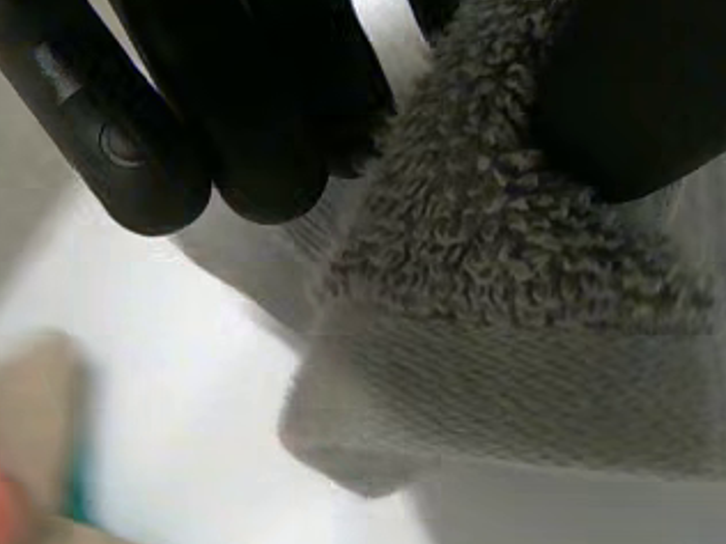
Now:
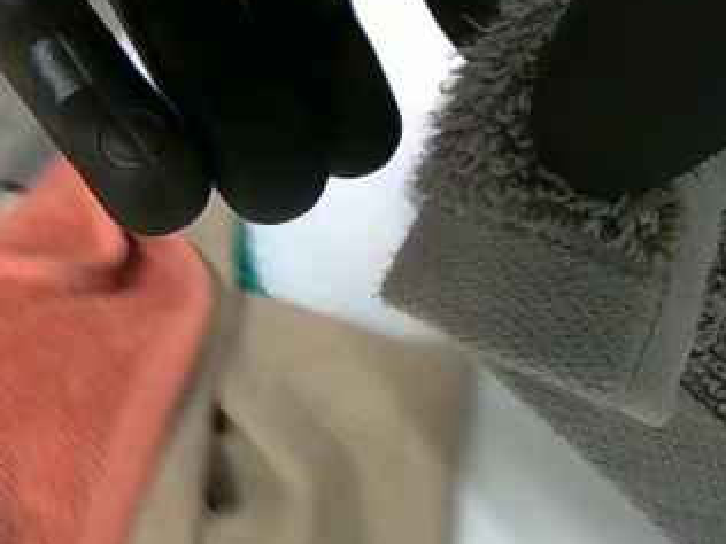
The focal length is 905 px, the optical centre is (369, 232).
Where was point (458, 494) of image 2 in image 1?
out of view
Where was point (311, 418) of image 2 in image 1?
out of view
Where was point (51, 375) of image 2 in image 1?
out of view
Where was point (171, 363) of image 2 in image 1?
out of view
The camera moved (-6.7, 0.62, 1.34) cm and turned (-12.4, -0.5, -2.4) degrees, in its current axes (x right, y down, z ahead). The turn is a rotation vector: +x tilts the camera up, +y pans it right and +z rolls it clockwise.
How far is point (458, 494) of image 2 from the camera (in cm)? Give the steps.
Match in image 1: out of view, so can't triangulate
Depth ≈ 24.7 cm
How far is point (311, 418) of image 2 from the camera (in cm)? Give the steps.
Match in image 1: out of view, so can't triangulate
Depth ≈ 27.5 cm
